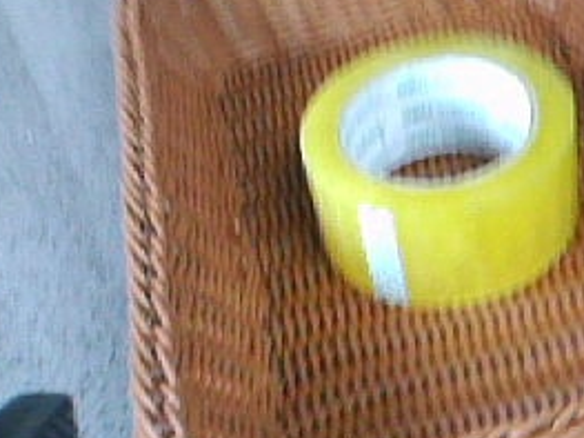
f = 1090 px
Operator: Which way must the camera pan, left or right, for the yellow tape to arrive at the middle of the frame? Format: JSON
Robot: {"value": "right"}
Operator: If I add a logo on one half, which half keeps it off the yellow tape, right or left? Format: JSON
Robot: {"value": "left"}
